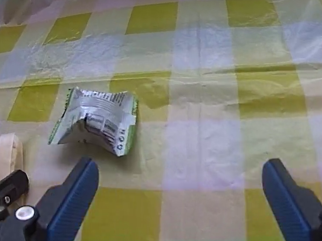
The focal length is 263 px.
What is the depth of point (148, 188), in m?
0.173
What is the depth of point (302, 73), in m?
0.214
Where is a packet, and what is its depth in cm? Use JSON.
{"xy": [96, 120], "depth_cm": 17.9}
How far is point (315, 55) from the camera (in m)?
0.224
